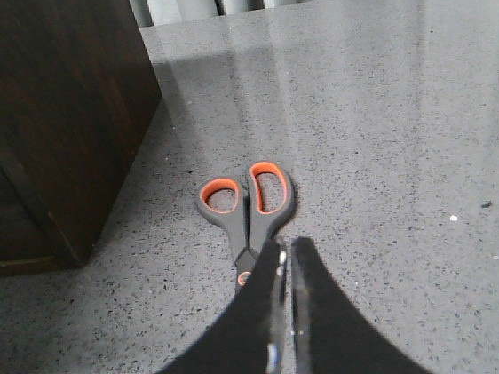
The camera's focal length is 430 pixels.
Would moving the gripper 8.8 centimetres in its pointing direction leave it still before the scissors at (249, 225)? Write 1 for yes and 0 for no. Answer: 1
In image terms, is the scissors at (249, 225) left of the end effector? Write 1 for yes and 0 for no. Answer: 1
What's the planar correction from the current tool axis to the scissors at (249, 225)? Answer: 2.6 centimetres left / 9.3 centimetres down
